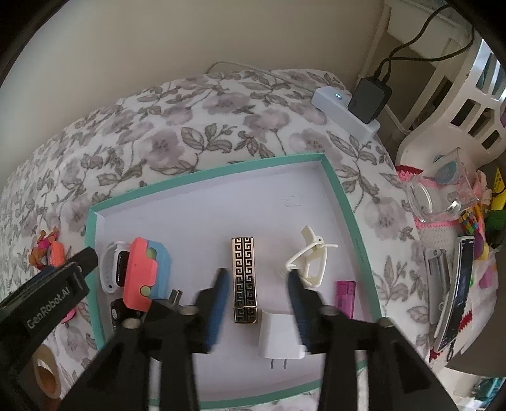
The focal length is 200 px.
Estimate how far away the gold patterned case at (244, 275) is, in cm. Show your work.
Actual size ≈ 8.2 cm
Endpoints: (243, 236), (246, 324)
Size in the image = √((246 - 243)² + (324 - 236)²) = 88 px
Distance from the camera = focal length × actual size / size in the image = 200 × 8.2 / 88 = 18.6 cm
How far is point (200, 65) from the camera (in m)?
0.31
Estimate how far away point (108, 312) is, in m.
0.16
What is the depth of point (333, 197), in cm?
20.7
